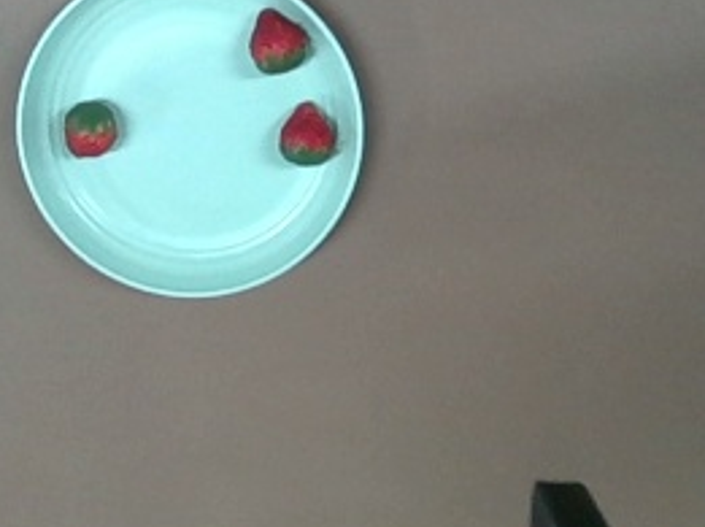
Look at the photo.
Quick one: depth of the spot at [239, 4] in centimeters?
58.3

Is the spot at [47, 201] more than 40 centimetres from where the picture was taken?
Yep

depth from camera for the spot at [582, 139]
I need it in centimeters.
62.9

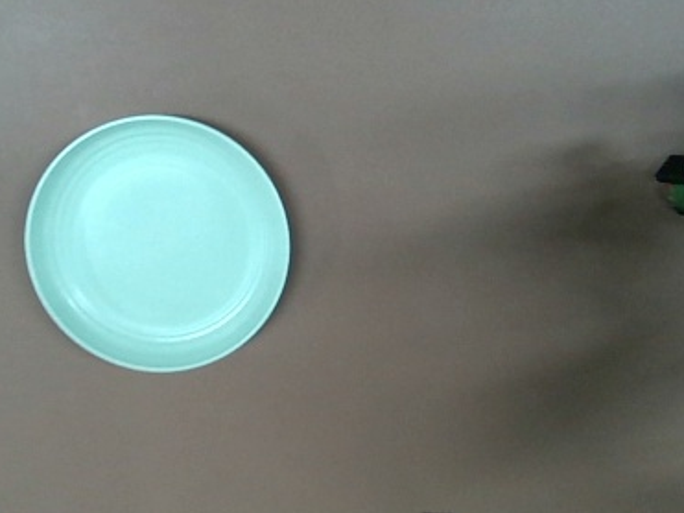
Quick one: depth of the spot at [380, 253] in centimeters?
57.4

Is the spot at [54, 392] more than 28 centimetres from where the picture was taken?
Yep

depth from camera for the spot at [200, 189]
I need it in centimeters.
53.7

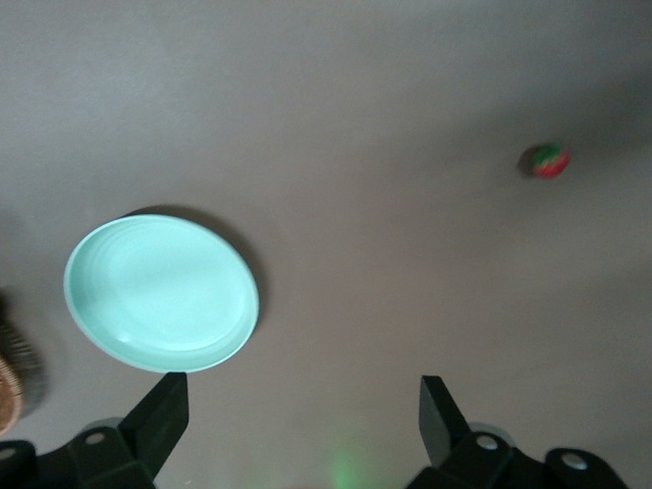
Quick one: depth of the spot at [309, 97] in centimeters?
35.9

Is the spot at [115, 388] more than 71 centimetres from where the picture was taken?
Nope

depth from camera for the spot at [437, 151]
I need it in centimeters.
38.8

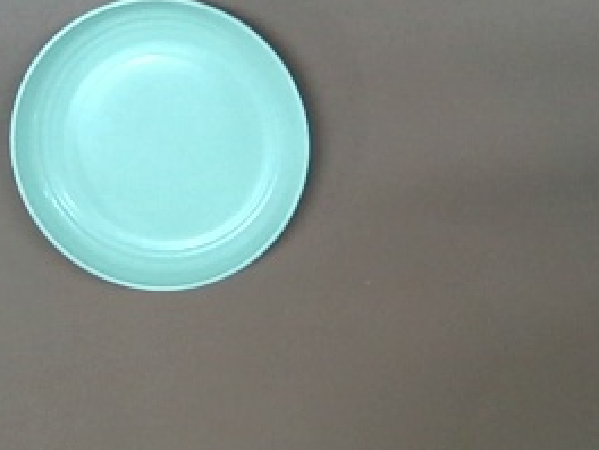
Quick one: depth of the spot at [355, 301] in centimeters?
63.8

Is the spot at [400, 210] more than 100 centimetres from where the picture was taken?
Nope

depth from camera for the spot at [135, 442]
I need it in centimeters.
66.3

